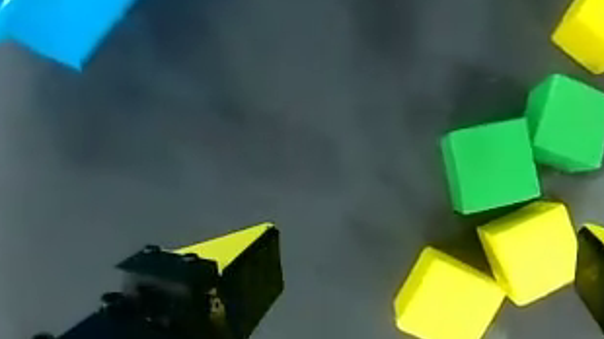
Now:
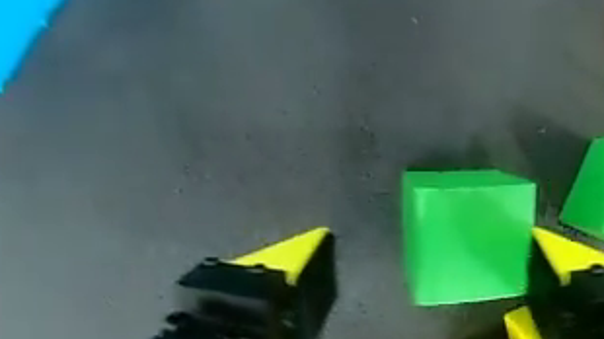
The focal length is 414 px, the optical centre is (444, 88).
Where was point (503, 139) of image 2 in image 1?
[457, 90]
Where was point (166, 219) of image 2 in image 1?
[216, 155]
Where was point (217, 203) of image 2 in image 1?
[257, 140]
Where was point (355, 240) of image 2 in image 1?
[357, 162]
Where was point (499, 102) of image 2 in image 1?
[460, 62]
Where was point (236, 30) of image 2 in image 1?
[273, 19]
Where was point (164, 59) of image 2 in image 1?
[219, 41]
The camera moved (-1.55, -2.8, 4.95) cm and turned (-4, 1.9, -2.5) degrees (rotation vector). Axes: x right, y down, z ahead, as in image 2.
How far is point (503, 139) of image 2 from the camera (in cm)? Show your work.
In image 1: (457, 90)
Lens distortion: small
Without the rotation = (457, 90) rotated by (4, -1.9, 2.5) degrees = (444, 61)
Disparity in y = 61 - 139 = -78 px
Pixels from centre = 61 - 88 = -27 px
Depth = (focal length * move down - pixels from centre * move ahead) / disparity = (414 * (-2.8) - (-27) * 4.95) / (-78) = (-1159.2 - (-133.65)) / (-78) = -1025.55 / (-78) = 13.1 cm
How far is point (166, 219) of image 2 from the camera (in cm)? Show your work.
In image 1: (216, 155)
Lens distortion: too large to triangulate
Depth by eye ≈ 10.4 cm
